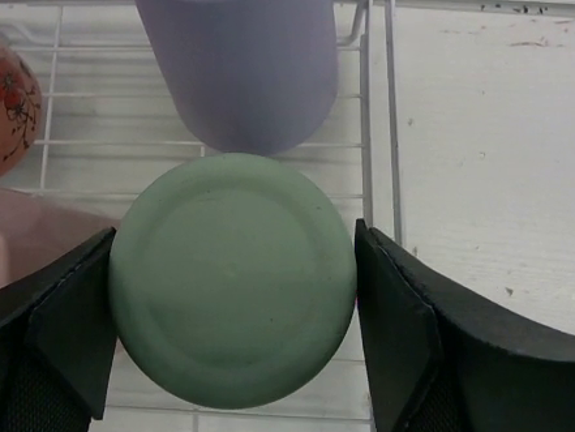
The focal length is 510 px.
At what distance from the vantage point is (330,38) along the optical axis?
0.192 metres

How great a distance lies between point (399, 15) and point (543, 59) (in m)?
0.088

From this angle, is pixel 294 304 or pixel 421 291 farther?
pixel 294 304

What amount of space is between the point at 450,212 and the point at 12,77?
24.1 cm

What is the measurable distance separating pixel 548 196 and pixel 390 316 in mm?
233

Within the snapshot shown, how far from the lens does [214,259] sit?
0.121 meters

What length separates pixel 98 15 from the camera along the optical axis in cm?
31.4

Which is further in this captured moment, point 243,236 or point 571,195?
point 571,195

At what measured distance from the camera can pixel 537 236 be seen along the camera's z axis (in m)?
0.288

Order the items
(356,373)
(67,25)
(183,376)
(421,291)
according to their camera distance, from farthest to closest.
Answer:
(67,25) > (356,373) > (183,376) > (421,291)

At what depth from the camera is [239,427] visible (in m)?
0.283

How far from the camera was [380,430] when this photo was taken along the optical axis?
11.3cm

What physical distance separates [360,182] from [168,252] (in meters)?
0.190

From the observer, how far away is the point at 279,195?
0.124 metres

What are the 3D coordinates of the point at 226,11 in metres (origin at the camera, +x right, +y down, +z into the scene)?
(-0.017, -0.057, 0.138)

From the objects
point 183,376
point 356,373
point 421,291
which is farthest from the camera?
point 356,373

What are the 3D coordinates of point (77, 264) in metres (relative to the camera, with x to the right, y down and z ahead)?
(-0.048, 0.011, 0.115)

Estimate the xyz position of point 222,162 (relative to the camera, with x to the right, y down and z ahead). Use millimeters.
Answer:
(-16, -13, 126)

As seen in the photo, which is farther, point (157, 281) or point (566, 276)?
point (566, 276)

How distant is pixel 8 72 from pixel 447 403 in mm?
246

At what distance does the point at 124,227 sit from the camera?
123 mm

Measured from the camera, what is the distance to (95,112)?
12.06 inches

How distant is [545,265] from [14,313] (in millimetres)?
275
